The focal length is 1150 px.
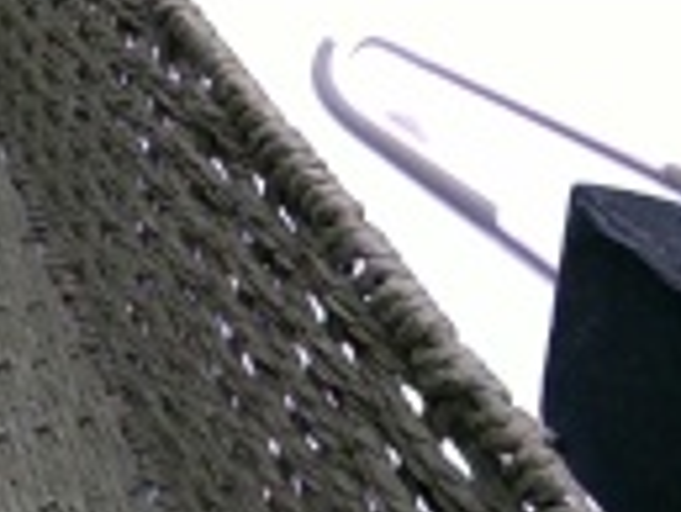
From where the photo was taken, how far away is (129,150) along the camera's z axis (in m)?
0.262

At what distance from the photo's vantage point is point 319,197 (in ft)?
0.622

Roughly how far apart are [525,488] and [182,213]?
0.109 m

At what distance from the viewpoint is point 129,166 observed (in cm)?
26.3

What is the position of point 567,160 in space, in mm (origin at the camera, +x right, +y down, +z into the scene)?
(80, -34, 438)

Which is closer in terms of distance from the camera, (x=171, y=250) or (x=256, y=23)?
(x=171, y=250)

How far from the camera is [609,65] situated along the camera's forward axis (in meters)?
0.501

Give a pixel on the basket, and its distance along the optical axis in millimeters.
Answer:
(155, 160), 249 millimeters

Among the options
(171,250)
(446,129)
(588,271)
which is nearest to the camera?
(588,271)

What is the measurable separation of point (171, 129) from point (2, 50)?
0.143 m

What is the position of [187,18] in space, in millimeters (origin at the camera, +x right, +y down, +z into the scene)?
(-31, -47, 224)

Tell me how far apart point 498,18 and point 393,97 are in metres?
0.092

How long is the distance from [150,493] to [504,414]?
0.457ft

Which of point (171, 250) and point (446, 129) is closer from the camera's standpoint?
point (171, 250)

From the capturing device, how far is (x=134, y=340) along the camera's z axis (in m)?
0.275

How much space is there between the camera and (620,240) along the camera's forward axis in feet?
0.335

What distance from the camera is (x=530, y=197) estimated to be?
0.415 metres

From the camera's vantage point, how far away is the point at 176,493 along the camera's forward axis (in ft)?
0.878
